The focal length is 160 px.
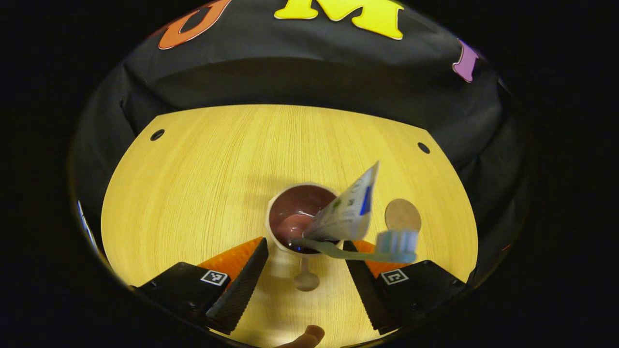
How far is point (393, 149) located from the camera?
33.0cm

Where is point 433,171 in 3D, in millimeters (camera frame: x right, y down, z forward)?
(335, -18, 311)

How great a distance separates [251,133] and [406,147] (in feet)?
1.272

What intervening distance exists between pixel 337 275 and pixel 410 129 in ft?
1.705

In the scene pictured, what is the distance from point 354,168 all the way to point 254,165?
0.587 feet

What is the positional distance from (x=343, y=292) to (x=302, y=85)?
501 mm

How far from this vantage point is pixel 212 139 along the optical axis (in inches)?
10.84

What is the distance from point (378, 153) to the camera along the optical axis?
0.311 m

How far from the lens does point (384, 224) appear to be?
0.713ft

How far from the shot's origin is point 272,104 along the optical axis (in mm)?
390

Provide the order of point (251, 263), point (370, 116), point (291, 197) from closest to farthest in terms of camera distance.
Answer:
point (251, 263)
point (291, 197)
point (370, 116)

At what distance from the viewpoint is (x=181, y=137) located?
0.270 meters

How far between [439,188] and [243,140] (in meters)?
0.472

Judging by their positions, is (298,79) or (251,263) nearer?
(251,263)

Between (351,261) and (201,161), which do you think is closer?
(351,261)

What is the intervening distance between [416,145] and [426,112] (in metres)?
0.201

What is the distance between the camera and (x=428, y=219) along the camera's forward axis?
0.228 metres

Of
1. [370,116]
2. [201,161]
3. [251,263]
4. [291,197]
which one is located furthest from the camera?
[370,116]

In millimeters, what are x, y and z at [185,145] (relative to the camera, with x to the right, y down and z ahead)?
(-269, -82, 258)

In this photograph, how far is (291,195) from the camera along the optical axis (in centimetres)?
14.2

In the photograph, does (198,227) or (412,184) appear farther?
(412,184)

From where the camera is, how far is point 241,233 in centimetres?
18.5

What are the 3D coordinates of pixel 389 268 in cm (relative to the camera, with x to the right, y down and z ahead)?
(5.7, 7.1, 7.7)
